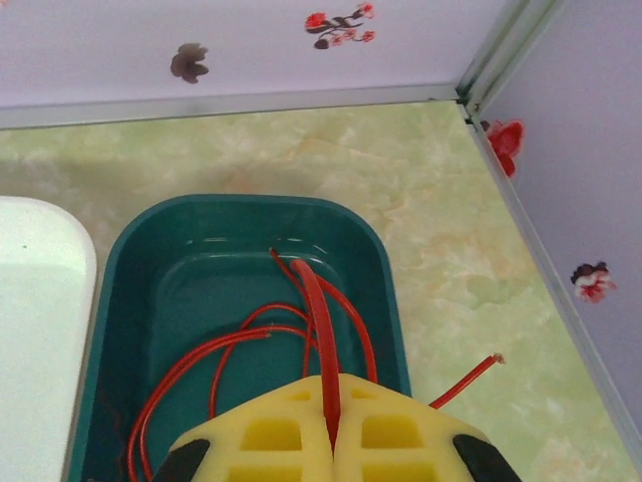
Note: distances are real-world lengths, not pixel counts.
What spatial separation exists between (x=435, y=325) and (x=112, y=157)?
0.292 metres

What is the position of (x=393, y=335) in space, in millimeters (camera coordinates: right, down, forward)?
(40, 54, 225)

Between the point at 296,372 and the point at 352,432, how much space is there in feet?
0.690

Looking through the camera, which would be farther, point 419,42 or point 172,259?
point 419,42

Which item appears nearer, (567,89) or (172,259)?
(172,259)

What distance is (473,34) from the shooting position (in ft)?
1.304

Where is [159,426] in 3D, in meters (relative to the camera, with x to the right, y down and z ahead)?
(-0.100, 0.113, 0.237)

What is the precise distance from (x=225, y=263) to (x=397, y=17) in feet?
0.892

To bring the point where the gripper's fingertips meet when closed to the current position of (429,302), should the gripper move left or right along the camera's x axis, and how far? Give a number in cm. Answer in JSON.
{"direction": "right", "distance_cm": 8.3}

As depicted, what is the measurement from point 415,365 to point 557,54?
31.7cm

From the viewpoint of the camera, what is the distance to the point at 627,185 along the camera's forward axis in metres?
0.327

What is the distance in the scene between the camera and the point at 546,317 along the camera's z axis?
1.066 ft

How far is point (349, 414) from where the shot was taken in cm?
7.1

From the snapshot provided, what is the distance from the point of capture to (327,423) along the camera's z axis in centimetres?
6.8

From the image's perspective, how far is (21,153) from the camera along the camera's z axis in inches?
11.92

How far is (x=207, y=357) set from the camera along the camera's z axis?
25.9 cm

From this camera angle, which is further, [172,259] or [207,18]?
[207,18]

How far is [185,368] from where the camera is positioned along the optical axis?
0.811 ft

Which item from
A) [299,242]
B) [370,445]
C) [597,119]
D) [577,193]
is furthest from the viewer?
[577,193]

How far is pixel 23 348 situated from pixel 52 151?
0.157 metres

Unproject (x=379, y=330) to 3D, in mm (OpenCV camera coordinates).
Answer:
(35, 55, 242)

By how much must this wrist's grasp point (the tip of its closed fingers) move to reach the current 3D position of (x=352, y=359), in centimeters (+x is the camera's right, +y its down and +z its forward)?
(1.8, 4.6, 17.9)

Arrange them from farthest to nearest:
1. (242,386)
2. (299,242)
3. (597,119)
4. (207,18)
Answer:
(597,119) → (207,18) → (299,242) → (242,386)

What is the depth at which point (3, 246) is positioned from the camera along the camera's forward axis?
0.250m

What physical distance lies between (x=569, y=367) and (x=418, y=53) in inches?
12.77

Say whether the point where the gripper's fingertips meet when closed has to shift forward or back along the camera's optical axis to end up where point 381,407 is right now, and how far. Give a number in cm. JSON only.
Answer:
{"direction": "back", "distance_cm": 1.9}

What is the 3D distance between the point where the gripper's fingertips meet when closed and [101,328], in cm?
15.6
